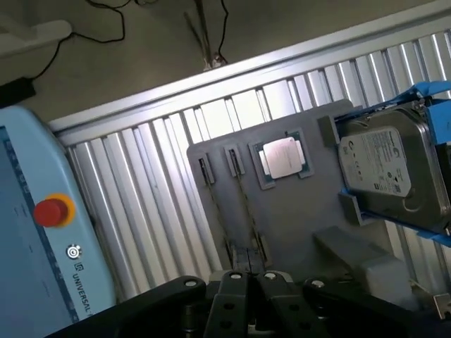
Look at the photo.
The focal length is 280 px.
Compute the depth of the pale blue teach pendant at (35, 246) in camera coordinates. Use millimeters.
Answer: 309
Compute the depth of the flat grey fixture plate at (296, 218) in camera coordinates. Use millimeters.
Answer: 336
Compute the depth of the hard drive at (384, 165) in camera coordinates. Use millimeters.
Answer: 242
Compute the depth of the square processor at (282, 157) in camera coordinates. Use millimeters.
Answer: 319
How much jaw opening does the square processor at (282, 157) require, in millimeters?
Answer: 51
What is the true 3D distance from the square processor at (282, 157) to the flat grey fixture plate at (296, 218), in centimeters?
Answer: 7.8
